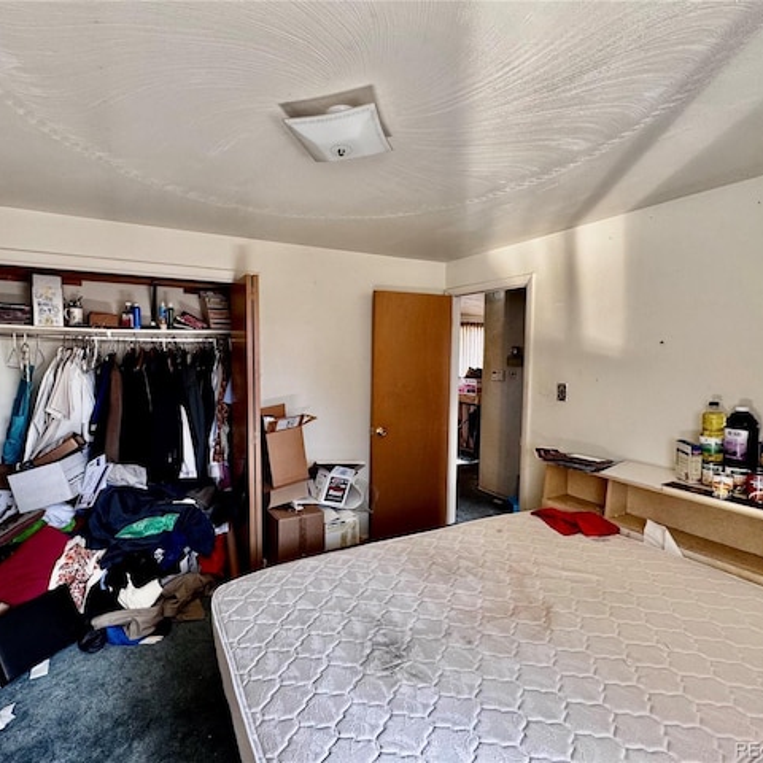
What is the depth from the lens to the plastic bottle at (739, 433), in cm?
169.7
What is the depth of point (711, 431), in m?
1.800
